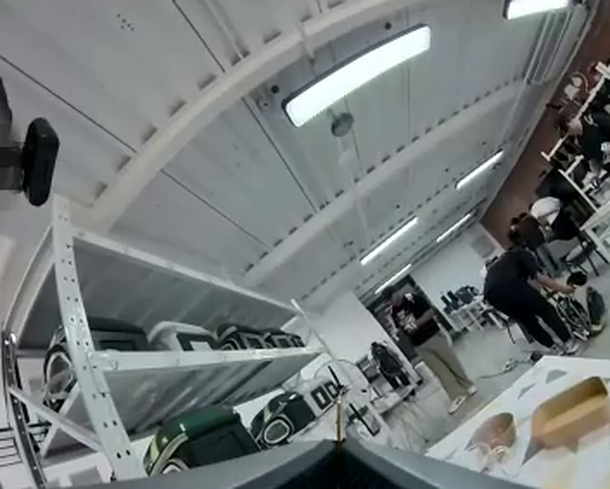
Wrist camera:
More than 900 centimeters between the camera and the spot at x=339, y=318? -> No.
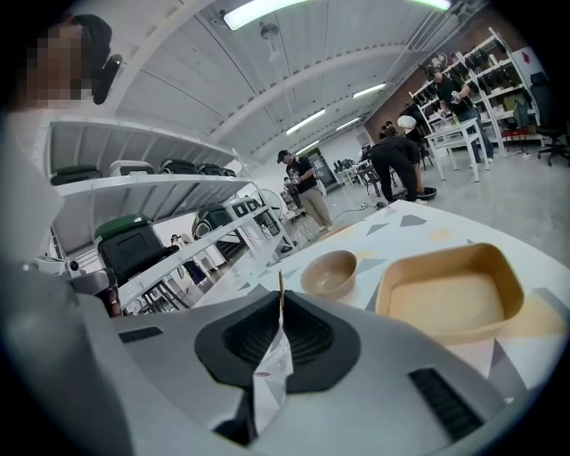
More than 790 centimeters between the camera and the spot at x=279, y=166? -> No.
